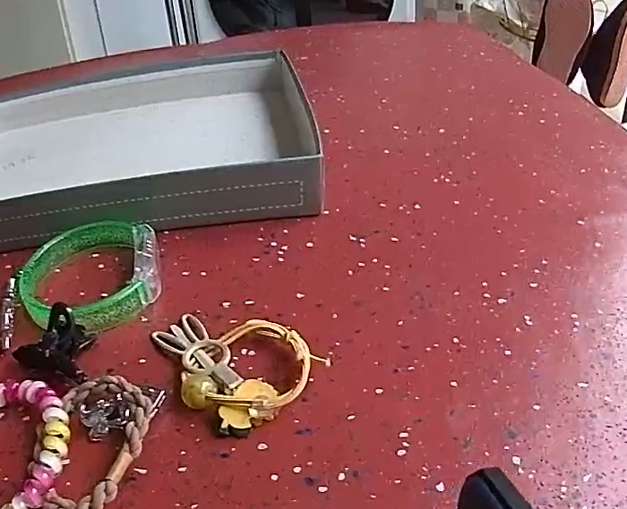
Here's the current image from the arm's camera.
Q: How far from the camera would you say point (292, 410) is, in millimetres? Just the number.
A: 201
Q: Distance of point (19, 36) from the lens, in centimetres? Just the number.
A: 106.8
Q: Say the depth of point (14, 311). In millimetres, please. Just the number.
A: 235
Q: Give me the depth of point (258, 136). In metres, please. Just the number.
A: 0.388
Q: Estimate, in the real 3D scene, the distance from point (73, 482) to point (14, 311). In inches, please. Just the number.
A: 4.0
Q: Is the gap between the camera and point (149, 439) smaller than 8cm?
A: nope
